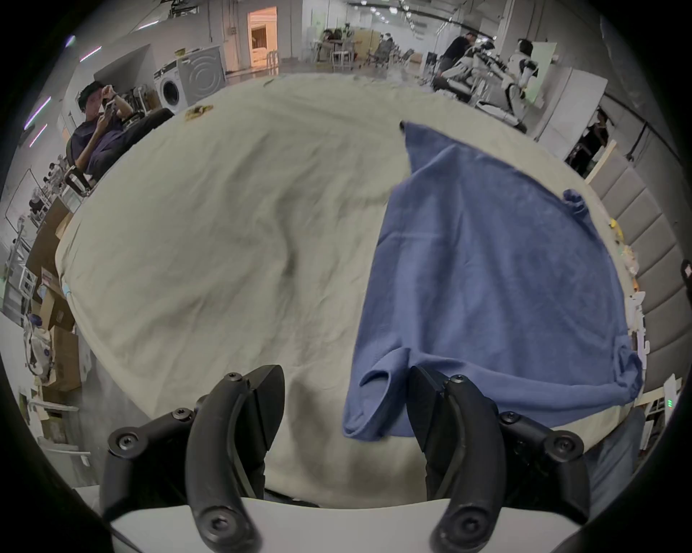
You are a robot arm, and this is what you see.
Please report the distance between the lens and point x=283, y=339. Report lengths in centimetres. Round it. Close to 13 centimeters.
Would point x=409, y=123 be farther from the viewpoint than point x=289, y=373? yes
Give the depth of point x=256, y=221 relative to the camera. Report lengths in centimetres. Round it. Maybe 17 centimeters.
Is point x=407, y=339 nearer than 19 centimeters to the camera or not? yes
Camera distance of point x=395, y=373 (centimetres)? Round it. Approximately 11 centimeters.
Tell me the distance between point x=289, y=373 and point x=302, y=154. Report lengths in centimetres. Round it. 25 centimeters
